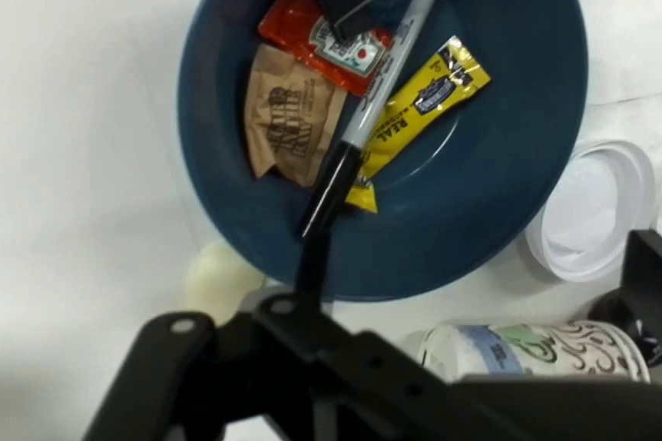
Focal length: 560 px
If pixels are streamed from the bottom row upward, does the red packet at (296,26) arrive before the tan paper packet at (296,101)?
no

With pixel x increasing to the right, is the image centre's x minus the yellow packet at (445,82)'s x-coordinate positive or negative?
negative

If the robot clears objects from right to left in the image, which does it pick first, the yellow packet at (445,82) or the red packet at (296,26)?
the yellow packet

